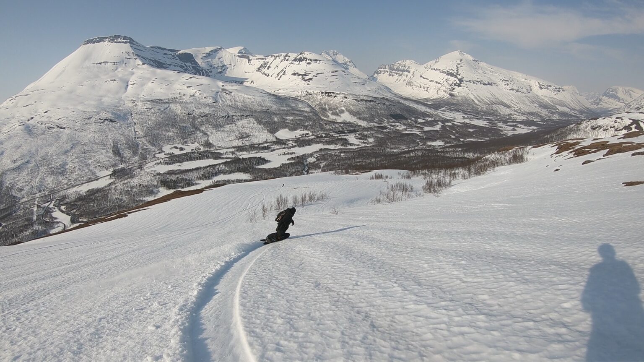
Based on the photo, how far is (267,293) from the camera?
794cm

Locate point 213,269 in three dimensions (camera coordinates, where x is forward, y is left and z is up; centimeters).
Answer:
(1087, 418, -342)

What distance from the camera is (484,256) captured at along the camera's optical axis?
843cm

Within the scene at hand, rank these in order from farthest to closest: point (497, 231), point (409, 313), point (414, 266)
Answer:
point (497, 231) > point (414, 266) > point (409, 313)

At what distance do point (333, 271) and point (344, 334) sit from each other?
4116mm

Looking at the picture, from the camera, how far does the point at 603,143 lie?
188 feet

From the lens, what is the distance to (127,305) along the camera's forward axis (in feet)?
25.7

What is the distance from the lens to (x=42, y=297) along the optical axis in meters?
9.23

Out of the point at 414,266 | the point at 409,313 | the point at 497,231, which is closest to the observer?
the point at 409,313

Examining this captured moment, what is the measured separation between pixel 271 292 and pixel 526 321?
591cm

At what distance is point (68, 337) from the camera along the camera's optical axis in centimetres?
619

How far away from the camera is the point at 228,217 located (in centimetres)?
4872

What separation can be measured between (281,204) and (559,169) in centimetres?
4352

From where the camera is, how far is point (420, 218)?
1908 cm

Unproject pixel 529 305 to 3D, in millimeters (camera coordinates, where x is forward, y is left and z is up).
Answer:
(5043, -3706, -2214)

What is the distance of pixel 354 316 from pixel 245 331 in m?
2.28

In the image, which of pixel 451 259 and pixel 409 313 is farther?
pixel 451 259

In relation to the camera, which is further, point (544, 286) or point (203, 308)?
point (203, 308)

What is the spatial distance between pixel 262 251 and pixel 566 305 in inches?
475

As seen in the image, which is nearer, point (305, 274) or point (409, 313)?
point (409, 313)

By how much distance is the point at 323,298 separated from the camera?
705cm

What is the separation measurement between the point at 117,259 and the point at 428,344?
54.5 feet

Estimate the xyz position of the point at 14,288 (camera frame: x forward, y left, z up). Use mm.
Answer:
(10781, 11743, -4109)
